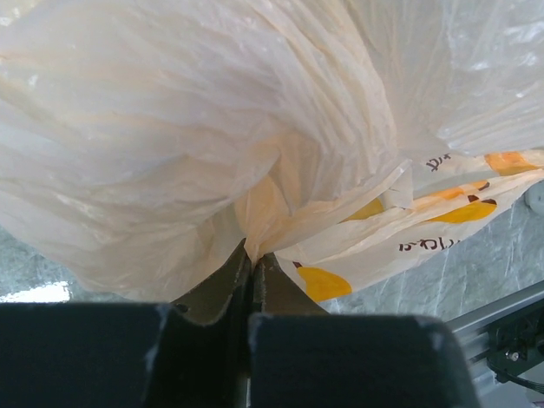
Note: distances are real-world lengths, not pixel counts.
measured distance the point at column 121, row 283 to the point at column 403, row 106: 23 centimeters
lens-to-point at column 149, row 9 distance: 19 centimeters
the point at column 403, row 106/the point at column 233, row 108 closer to camera: the point at column 233, row 108
range to the point at column 70, row 241: 20 centimeters
